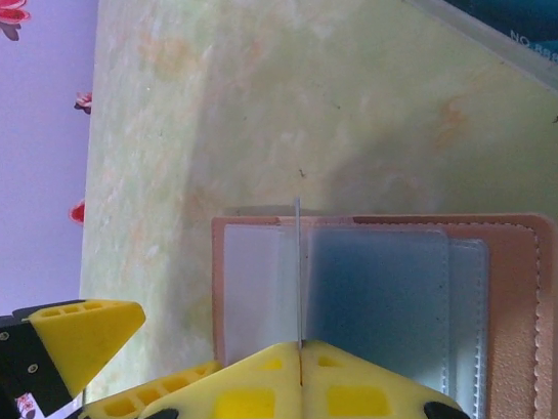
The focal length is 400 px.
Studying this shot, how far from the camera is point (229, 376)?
0.248 feet

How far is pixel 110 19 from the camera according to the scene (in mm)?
502

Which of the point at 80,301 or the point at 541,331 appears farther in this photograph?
the point at 80,301

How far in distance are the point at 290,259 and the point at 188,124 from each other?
0.491 feet

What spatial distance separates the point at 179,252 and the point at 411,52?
192mm

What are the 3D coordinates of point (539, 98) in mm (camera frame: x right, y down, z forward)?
(60, -26, 89)

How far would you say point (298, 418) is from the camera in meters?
0.06

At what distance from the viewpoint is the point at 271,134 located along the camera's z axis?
18.1cm

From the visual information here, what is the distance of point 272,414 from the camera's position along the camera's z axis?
65mm

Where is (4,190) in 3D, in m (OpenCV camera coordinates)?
(-0.388, -0.028, 0.571)

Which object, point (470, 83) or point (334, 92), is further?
point (334, 92)

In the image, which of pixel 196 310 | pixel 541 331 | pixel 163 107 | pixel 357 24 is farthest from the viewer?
pixel 163 107

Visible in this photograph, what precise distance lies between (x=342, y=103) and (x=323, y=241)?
5.0cm

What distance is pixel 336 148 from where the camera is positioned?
0.14m

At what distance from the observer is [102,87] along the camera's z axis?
0.51 m

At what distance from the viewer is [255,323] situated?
0.17 metres

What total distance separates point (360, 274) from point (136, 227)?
268mm

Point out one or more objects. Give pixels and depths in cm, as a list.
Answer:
- thin upright leaf [298, 266]: 14.7 cm
- holder [525, 318]: 8.2 cm
